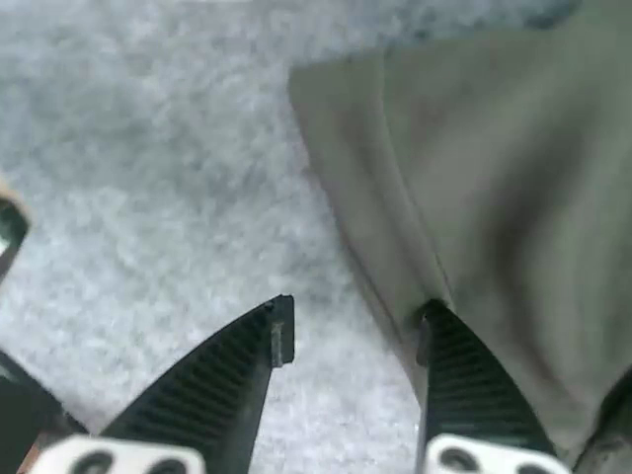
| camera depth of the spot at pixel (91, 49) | 88 mm |
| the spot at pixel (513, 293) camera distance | 111 mm |
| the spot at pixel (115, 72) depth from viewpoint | 90 mm |
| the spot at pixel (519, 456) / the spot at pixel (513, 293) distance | 44 mm |
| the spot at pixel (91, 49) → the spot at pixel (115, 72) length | 6 mm |
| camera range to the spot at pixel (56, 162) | 106 mm |
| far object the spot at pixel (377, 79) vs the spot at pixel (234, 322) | the spot at pixel (234, 322) |
